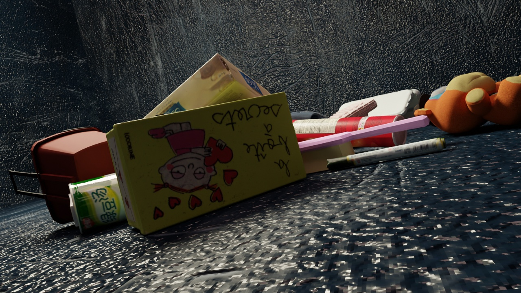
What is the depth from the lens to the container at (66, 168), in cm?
61.1
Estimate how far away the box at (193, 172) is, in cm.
45.9
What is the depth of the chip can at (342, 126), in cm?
64.1
